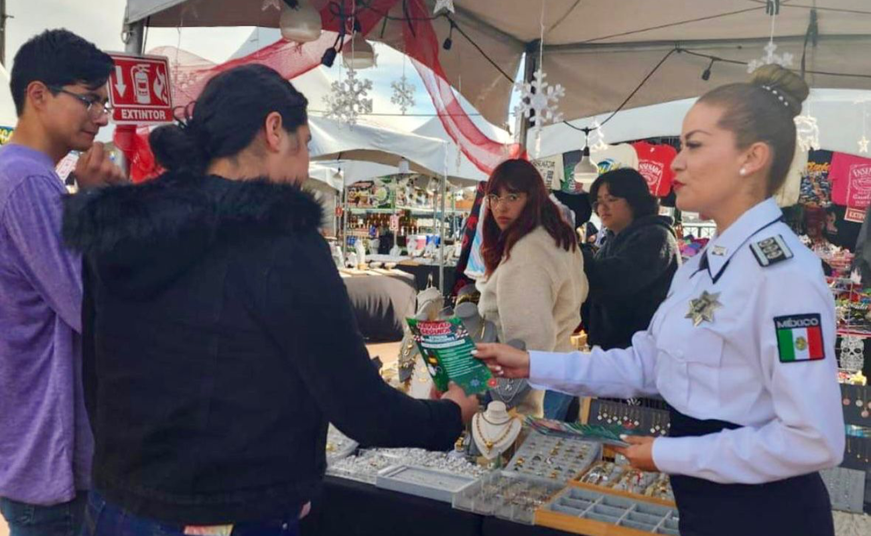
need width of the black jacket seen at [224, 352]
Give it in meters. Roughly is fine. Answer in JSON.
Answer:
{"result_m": 0.55}
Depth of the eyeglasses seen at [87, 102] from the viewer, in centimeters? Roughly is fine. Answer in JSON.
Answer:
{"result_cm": 205}
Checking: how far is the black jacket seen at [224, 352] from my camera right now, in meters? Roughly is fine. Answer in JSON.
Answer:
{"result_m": 1.53}
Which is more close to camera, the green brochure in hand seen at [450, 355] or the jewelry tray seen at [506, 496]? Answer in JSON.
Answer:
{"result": "green brochure in hand"}
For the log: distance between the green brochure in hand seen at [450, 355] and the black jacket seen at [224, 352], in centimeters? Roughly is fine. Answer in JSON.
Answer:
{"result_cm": 50}
